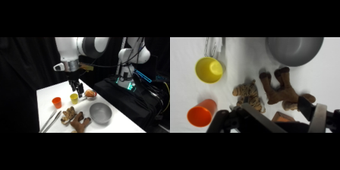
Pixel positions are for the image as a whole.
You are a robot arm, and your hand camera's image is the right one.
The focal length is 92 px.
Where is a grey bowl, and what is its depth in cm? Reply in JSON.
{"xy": [294, 50], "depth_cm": 35.0}
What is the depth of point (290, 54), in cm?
35.2
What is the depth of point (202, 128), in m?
0.419
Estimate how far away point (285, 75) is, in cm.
34.0
